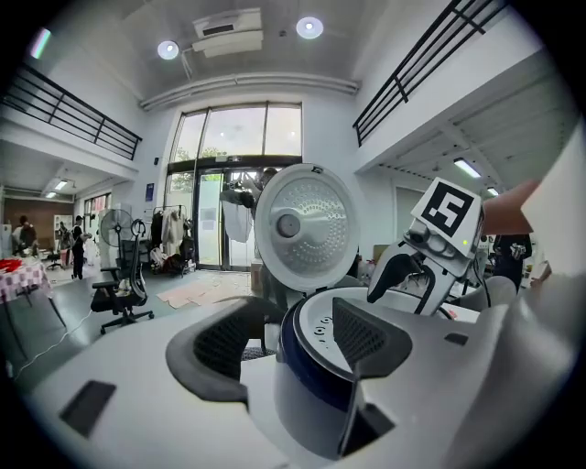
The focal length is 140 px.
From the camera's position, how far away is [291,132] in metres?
3.319

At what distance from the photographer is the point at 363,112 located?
2.498m

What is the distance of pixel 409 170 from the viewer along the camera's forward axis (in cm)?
314.3

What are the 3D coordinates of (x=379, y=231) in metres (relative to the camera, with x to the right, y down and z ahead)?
(2.326, -0.053, 3.362)

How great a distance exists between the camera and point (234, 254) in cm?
331.7

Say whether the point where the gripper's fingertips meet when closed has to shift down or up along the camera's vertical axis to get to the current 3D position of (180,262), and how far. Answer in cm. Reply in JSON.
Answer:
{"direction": "down", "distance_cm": 59.9}

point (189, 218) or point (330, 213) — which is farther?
point (189, 218)

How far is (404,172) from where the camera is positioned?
334.1 centimetres

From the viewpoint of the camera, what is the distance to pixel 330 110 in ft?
10.233

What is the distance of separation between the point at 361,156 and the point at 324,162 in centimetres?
88.3

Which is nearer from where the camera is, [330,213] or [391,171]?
[330,213]

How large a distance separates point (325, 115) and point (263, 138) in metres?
1.833

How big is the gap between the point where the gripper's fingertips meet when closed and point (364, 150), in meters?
3.542

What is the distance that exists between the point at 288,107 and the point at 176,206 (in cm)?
410.6

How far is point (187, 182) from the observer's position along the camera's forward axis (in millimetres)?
3103

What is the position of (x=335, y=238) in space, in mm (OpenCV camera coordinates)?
(106, 13, 330)

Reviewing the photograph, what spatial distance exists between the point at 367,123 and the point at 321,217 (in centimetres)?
385.9

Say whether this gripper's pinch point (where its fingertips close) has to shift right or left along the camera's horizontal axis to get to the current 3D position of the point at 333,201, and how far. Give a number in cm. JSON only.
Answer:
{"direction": "right", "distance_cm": 9.5}

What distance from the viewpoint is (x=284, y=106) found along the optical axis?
128.82 inches

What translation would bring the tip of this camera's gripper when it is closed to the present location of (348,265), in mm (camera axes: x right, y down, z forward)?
(133, 26, 220)

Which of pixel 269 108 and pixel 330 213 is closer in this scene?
pixel 330 213

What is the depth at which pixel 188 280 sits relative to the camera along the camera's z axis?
2430 millimetres

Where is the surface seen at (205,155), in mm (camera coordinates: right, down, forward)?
(-2342, -2125, 3162)

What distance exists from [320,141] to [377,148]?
1.505 meters

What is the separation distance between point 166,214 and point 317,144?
3977 mm
